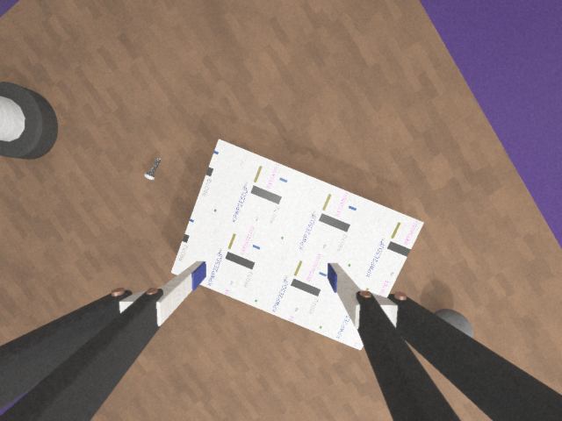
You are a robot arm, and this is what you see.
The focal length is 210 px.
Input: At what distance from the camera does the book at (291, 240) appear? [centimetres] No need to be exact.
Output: Its depth is about 24 centimetres.
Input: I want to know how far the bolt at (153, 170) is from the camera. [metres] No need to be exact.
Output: Approximately 0.26 metres.
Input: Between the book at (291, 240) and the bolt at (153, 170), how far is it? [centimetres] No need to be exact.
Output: 19 centimetres or so.
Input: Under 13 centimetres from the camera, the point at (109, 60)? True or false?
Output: False
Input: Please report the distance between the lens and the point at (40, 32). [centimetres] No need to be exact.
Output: It's roughly 26 centimetres from the lens.
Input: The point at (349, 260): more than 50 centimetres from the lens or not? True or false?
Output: False
